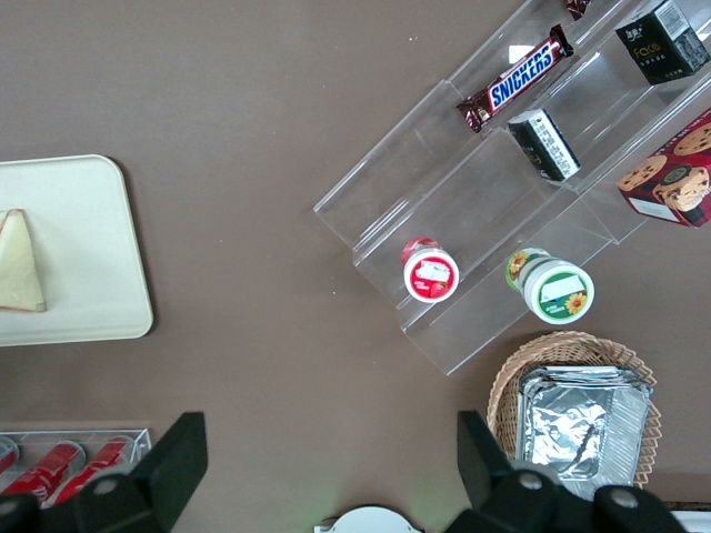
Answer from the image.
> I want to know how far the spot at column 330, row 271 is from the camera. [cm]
60.2 cm
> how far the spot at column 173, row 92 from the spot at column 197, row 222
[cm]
16.2 cm
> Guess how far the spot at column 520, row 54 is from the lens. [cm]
51.9 cm
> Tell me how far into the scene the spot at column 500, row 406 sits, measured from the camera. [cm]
62.8 cm
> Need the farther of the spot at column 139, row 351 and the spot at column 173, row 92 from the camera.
the spot at column 139, row 351
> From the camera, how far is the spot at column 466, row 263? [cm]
58.6 cm
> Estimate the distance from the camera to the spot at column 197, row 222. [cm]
58.7 cm
